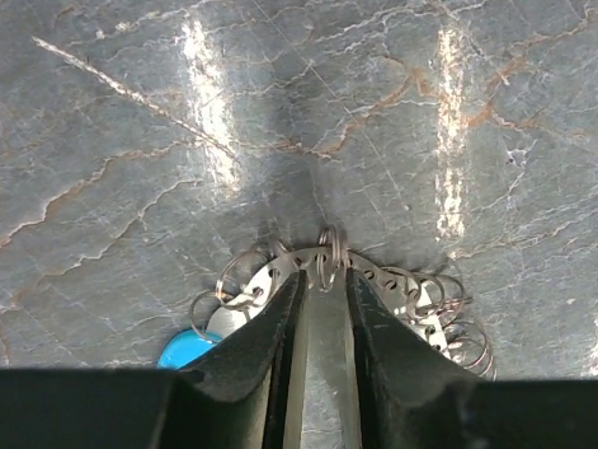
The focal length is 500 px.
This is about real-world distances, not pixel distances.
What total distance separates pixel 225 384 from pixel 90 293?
0.135m

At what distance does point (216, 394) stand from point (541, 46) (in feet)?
0.454

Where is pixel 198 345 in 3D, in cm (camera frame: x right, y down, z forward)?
(-3.8, 4.6, 19.4)

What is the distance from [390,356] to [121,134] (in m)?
0.115

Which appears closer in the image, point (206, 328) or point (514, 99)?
point (514, 99)

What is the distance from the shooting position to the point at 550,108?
0.153 m

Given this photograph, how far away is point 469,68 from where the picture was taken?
14.8 cm

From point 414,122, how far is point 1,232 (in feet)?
0.474

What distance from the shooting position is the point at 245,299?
0.614 ft

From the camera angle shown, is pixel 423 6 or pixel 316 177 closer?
pixel 423 6

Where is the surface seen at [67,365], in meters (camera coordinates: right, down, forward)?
(-0.092, 0.056, 0.204)

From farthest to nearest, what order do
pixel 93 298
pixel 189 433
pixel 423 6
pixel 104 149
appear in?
pixel 93 298, pixel 104 149, pixel 423 6, pixel 189 433

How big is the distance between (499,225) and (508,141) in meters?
0.031

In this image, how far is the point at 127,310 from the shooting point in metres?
0.191

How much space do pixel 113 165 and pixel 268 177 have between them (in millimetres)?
50

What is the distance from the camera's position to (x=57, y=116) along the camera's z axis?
0.517ft

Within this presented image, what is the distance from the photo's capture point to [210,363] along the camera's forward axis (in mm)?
83

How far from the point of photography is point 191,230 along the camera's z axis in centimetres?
17.5

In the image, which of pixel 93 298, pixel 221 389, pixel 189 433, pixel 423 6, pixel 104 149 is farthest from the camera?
pixel 93 298

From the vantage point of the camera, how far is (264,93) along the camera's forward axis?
15.3cm

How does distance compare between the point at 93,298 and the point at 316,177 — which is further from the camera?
the point at 93,298

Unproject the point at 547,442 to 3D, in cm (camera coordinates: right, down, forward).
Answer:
(1.6, 1.4, 3.0)

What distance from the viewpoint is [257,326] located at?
0.102 metres
